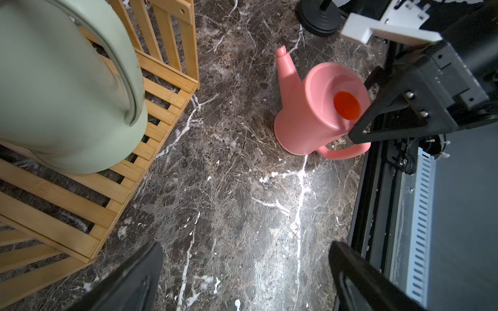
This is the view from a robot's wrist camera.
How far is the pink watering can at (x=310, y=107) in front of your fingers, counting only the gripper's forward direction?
Something like 16 cm.
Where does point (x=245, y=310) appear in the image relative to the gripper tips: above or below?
Point (x=245, y=310) appears below the gripper tips in the image.
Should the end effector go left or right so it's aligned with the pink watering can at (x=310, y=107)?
I'm going with right.
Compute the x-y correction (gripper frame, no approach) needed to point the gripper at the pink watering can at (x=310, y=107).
Move the gripper 8 cm to the right and 3 cm up.
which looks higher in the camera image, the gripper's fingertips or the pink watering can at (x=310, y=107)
The pink watering can at (x=310, y=107) is higher in the camera image.
